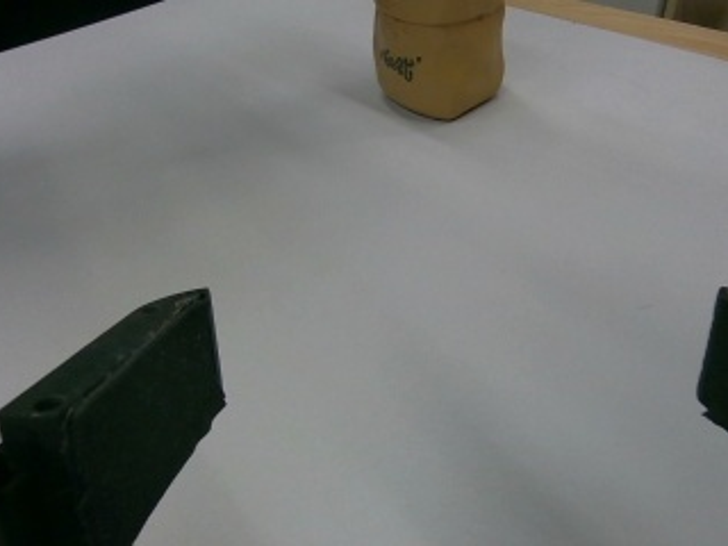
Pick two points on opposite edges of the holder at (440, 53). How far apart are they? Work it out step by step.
Real span ≈ 7.9 cm
Edge pixels: (374, 60), (503, 60)
Apparent span = 503 - 374 = 129 px
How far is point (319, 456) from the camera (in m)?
0.163
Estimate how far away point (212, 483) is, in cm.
16.0
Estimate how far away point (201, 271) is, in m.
0.232
